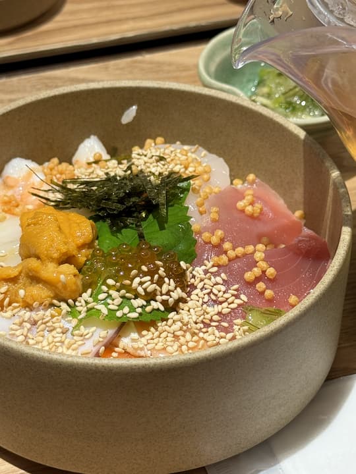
What's the distance from my viewpoint to the green garnish at <118, 196>?
(1) 26.0 cm
(2) 38.8 cm
=> (2) 38.8 cm
Estimate how far from the lens the ceramic bowl at <241, 78> is.
(1) 50.9 cm
(2) 94.4 cm
=> (1) 50.9 cm
I need to know: is the red tuna slice at <288, 275> over 90 cm from the camera?
(1) No
(2) Yes
=> (1) No
Which one is more in the foreground, the scallop slice at <215, 176> or the spot at pixel <124, 20>?
(1) the scallop slice at <215, 176>
(2) the spot at pixel <124, 20>
=> (1) the scallop slice at <215, 176>
